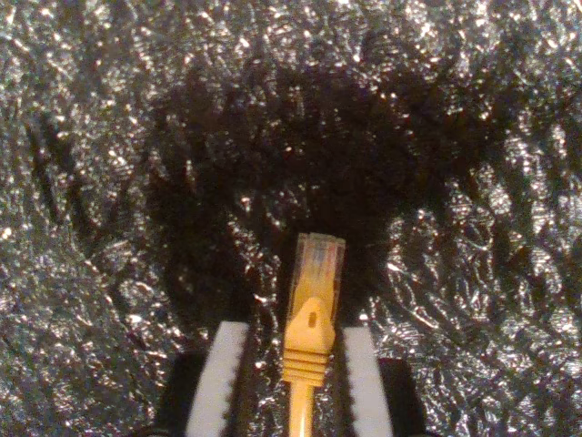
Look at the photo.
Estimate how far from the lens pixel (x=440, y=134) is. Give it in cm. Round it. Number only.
12
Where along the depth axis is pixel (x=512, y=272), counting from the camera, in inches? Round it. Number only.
6
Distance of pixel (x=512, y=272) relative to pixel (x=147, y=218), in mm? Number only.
90
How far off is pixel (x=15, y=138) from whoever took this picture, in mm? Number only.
118
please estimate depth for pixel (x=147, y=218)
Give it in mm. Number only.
128
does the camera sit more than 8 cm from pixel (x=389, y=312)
Yes
